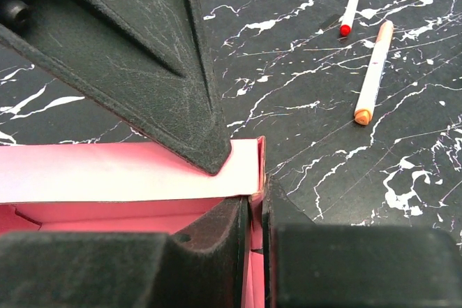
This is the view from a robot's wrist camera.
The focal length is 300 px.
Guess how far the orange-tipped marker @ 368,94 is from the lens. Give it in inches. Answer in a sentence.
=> The orange-tipped marker @ 368,94 sits about 9.1 inches away.
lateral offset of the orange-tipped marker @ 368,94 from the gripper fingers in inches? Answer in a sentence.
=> It's 3.2 inches to the right.
